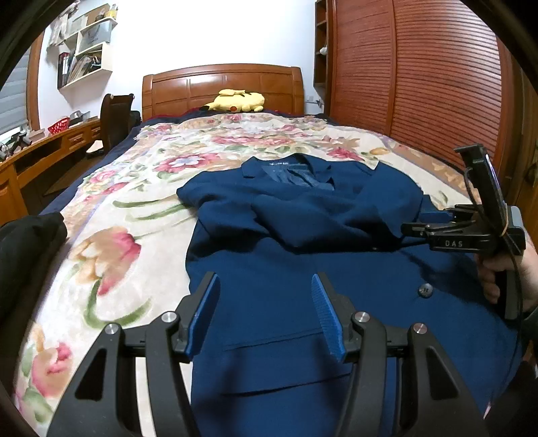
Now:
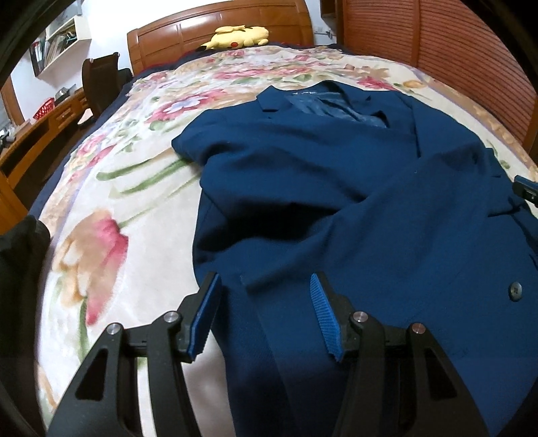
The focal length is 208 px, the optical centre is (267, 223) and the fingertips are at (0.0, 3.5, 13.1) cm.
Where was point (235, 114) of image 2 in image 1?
[223, 177]
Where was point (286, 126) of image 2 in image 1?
[257, 189]
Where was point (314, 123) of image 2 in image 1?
[277, 188]
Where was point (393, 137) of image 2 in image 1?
[335, 197]
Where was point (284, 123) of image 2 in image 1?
[256, 187]
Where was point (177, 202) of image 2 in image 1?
[178, 229]
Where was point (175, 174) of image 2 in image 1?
[177, 213]
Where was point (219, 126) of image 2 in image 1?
[211, 184]
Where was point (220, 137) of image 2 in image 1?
[212, 191]
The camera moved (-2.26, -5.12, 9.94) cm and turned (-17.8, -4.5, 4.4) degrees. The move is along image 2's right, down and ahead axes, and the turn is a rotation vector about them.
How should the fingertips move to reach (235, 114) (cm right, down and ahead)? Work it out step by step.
Match in image 1: (223, 177)
Lens distortion: too large to triangulate
Estimated depth ≈ 27.7 cm
Right of the camera ≈ -4.8 cm
Down from the camera ≈ -16.2 cm
From the fingertips = (right, down, depth) − fingertips = (-4.8, -16.2, 27.7) − (0.0, 3.5, 13.1) = (-4.8, -19.7, 14.6) cm
Would closing now pinch that exact spot? no
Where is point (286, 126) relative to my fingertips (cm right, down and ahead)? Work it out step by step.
Match in image 1: (257, 189)
Lens distortion: too large to triangulate
Estimated depth ≈ 20.1 cm
Right of the camera ≈ 2.0 cm
Down from the camera ≈ -10.2 cm
From the fingertips = (right, down, depth) − fingertips = (2.0, -10.2, 20.1) − (0.0, 3.5, 13.1) = (2.0, -13.7, 7.0) cm
Would closing now pinch that exact spot? no
